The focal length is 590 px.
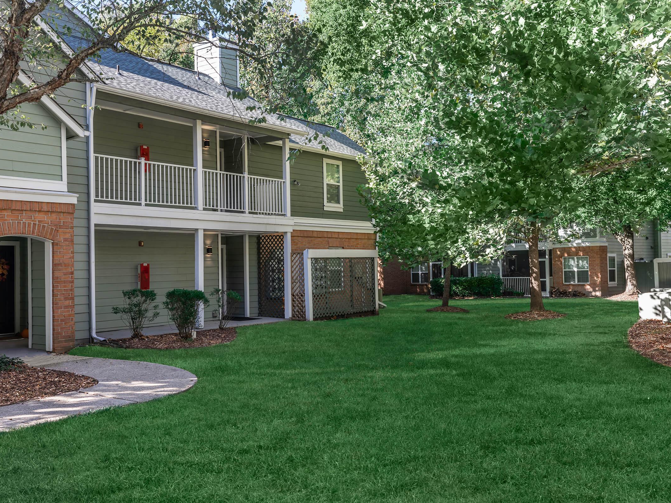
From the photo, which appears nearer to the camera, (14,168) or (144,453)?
(144,453)

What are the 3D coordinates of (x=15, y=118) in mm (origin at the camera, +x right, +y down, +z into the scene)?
(-4968, -2075, 9280)

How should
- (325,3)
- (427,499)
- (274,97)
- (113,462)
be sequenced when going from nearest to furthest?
(427,499) → (113,462) → (274,97) → (325,3)

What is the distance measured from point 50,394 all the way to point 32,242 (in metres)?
5.16

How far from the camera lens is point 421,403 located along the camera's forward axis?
6662mm

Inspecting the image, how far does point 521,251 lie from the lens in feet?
98.5

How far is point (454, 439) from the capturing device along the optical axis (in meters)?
5.30

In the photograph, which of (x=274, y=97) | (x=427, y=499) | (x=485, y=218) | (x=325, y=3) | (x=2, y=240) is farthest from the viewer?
(x=325, y=3)

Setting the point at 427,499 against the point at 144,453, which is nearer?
the point at 427,499

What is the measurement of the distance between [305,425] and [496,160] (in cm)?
338

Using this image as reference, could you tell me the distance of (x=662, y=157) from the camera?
5.62 m

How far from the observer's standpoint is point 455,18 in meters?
7.74

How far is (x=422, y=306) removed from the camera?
74.0 ft

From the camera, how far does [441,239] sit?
24.6 ft

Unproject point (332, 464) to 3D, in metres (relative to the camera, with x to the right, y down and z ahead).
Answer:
(-0.02, 1.71, 4.74)

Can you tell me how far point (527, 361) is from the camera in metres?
9.50

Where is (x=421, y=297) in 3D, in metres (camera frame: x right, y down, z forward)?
(4.30, 2.29, 29.40)

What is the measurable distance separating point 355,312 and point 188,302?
21.7 feet

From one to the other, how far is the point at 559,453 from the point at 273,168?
45.2 ft

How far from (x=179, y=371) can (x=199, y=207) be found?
5.83 meters

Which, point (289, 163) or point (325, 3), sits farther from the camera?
point (325, 3)

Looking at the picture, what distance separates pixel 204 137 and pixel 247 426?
38.9ft

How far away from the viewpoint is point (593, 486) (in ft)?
13.8
